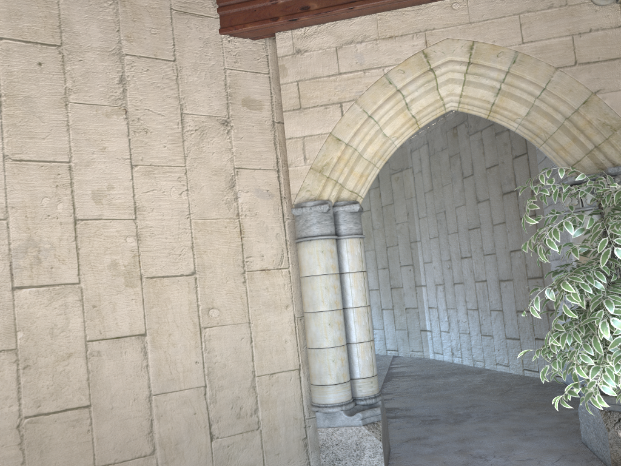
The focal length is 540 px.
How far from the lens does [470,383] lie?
234 inches

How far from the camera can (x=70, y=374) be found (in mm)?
2896

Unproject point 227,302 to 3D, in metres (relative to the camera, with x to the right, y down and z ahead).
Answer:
(-0.53, 0.28, 3.39)

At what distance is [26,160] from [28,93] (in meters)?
0.38

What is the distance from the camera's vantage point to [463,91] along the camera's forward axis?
3511 mm

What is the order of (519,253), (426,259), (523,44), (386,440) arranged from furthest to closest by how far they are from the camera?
1. (426,259)
2. (519,253)
3. (386,440)
4. (523,44)

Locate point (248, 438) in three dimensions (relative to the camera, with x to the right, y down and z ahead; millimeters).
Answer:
(-390, 1134, 3367)

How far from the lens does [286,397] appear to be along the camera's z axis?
3528 mm

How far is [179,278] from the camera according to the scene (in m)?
3.25

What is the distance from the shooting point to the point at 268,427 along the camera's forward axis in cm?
344

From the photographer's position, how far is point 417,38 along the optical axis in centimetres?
342

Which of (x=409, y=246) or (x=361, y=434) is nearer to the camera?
(x=361, y=434)

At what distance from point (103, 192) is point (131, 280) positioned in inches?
20.8

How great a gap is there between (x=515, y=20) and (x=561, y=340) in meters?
2.19

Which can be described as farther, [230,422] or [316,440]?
[316,440]

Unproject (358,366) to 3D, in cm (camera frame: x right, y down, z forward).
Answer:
(31, 71, 351)

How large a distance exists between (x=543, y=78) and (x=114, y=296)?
2.85 metres

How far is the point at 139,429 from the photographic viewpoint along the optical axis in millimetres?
3045

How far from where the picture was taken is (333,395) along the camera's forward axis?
338 centimetres

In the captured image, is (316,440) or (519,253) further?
(519,253)

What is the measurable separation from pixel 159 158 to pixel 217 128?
45 centimetres

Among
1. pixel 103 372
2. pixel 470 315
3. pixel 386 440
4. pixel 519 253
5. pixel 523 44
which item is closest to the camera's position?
pixel 103 372

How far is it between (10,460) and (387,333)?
6828mm
